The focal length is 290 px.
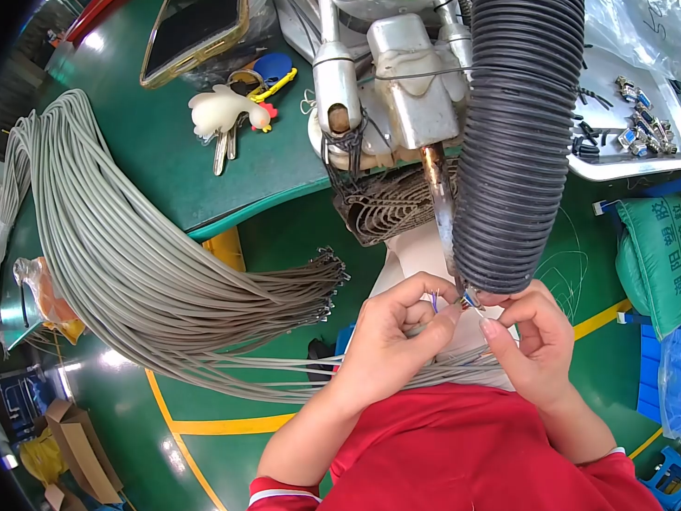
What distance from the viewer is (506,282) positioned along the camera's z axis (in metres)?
0.122

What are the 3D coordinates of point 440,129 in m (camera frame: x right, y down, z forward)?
(0.045, -0.061, 0.120)

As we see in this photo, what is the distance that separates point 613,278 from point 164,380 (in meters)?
1.947

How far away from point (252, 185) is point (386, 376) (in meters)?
0.156

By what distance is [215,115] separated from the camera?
0.163 m

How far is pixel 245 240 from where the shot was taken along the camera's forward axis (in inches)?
42.24

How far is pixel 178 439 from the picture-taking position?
37.40 inches

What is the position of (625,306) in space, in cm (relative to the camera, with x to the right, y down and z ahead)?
(111.3, 20.4, 68.9)

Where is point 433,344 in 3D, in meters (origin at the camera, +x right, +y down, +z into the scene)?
(0.059, 0.058, 0.172)

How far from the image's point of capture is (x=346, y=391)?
0.635 feet

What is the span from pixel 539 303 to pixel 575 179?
105.9cm

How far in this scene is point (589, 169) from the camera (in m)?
0.134

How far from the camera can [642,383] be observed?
2.098 feet

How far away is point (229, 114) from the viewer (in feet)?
0.546

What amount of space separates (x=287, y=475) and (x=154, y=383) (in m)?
1.175

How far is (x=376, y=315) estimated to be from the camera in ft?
0.632
